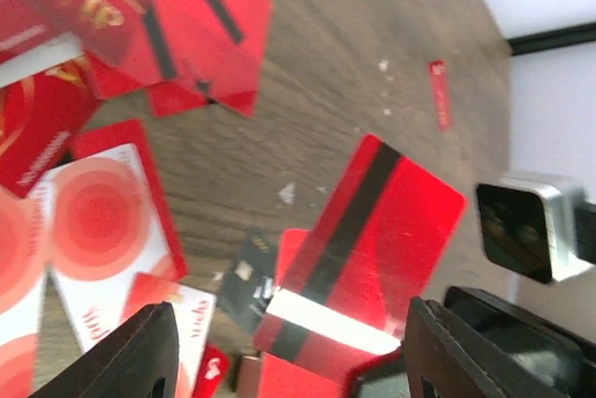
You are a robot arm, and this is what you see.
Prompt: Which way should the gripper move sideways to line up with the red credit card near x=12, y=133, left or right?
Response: left

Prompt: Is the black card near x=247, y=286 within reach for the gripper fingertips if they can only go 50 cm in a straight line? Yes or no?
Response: yes

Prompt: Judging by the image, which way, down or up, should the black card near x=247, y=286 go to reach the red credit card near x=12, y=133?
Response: up

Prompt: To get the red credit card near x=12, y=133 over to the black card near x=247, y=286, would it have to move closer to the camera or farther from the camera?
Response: farther

